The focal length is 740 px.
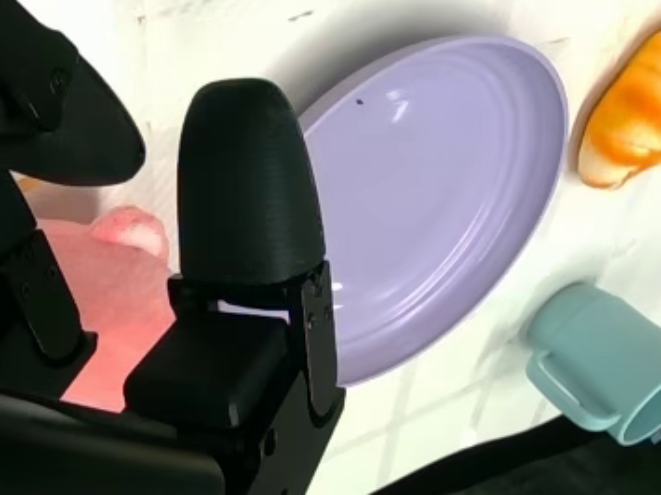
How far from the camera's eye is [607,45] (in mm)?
402

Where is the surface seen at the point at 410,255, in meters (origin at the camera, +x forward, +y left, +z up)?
(0.406, -0.042, -0.005)

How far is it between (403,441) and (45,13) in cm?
42.2

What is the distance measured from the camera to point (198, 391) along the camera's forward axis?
0.344 ft

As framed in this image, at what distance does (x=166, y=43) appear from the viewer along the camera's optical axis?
0.839 ft

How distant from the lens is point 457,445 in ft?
2.027

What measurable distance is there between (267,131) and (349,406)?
1.247ft

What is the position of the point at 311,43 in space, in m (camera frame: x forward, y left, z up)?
(0.292, 0.008, 0.079)

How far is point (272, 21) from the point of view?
0.907 ft

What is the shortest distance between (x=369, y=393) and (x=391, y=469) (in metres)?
0.129

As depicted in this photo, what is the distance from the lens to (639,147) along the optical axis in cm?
41.4

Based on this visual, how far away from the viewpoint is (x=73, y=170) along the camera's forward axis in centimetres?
11.5

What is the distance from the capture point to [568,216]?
0.486 meters

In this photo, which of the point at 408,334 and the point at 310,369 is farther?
the point at 408,334

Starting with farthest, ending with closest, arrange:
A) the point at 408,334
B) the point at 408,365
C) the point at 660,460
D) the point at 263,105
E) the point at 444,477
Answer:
the point at 660,460
the point at 444,477
the point at 408,365
the point at 408,334
the point at 263,105

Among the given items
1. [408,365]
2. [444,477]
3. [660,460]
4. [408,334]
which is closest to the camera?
[408,334]

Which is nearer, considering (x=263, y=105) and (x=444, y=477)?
(x=263, y=105)

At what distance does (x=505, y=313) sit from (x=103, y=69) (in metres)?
0.351

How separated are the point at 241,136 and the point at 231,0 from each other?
0.162 meters

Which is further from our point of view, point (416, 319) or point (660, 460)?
point (660, 460)

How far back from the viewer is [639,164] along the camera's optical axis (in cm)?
43.2

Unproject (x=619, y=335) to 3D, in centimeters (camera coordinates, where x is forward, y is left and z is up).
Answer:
(50.8, -18.9, -5.9)
